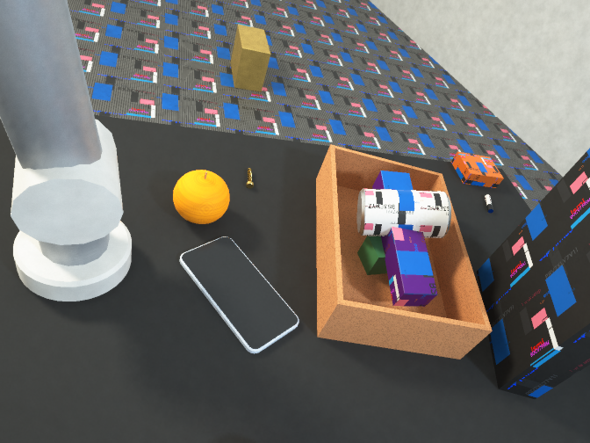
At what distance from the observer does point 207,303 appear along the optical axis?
537 millimetres

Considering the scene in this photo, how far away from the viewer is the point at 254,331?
0.518m

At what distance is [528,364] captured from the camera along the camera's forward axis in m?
0.521

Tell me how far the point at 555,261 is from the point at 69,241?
0.542 metres

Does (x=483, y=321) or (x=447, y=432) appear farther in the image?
(x=483, y=321)

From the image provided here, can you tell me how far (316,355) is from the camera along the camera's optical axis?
52.8 cm

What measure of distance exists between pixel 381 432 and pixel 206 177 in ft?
1.215

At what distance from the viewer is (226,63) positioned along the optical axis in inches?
100.76

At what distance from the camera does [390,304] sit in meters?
0.607

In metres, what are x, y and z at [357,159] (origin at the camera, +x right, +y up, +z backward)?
(0.102, 0.100, -0.714)

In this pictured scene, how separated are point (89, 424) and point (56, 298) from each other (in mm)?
137

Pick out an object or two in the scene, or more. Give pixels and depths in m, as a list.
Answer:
- box (477, 170): 0.872 m
- can (403, 212): 0.588 m
- phone (240, 294): 0.548 m

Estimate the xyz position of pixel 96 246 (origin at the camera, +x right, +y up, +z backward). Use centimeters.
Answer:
(-20.8, -2.6, -48.3)

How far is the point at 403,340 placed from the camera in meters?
0.547

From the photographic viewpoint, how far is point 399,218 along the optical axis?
1.933 ft

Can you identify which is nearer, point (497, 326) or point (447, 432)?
point (447, 432)

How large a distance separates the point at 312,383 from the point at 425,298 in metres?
0.178

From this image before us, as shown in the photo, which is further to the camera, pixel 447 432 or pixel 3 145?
pixel 3 145
